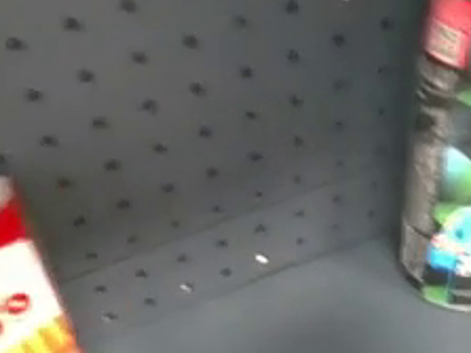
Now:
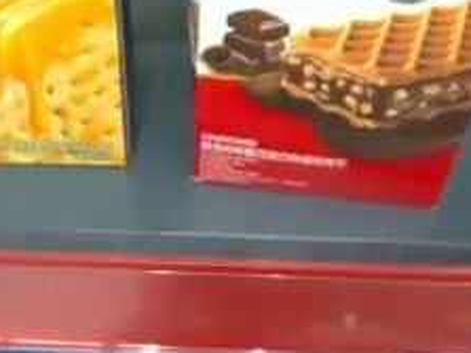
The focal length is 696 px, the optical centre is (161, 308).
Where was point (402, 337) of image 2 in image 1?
out of view
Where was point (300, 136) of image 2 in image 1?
out of view
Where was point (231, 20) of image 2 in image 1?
out of view
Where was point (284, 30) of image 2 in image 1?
out of view
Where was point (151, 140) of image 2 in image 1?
out of view
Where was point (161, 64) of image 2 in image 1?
out of view
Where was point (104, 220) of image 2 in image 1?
out of view
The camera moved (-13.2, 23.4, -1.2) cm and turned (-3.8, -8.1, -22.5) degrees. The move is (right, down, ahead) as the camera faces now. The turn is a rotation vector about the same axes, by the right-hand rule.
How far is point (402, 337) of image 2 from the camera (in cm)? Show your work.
Same point in image 1: out of view, so can't triangulate
Depth by eye: about 26.5 cm
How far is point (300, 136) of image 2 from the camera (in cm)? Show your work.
Same point in image 1: out of view, so can't triangulate
Depth by eye: about 24.9 cm
